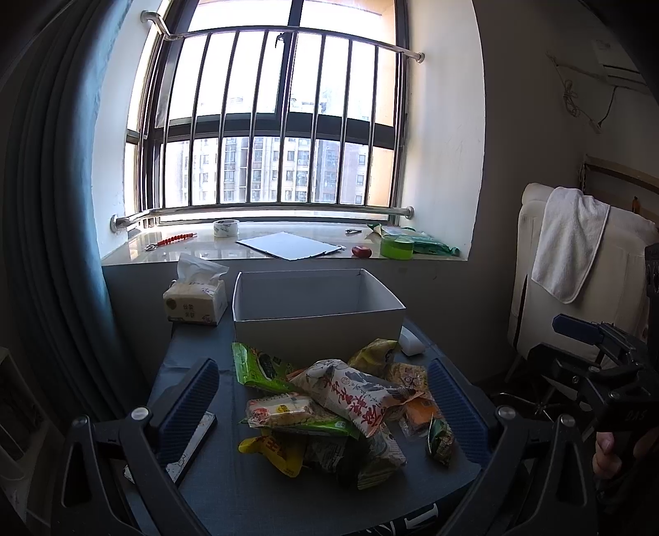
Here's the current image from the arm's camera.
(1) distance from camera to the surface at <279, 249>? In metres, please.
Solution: Its depth is about 0.687 metres.
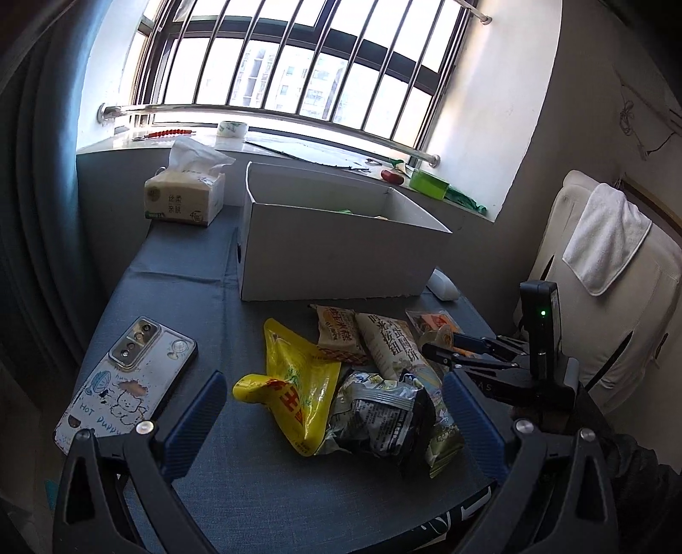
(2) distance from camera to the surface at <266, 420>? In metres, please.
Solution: Its depth is about 0.190 metres.
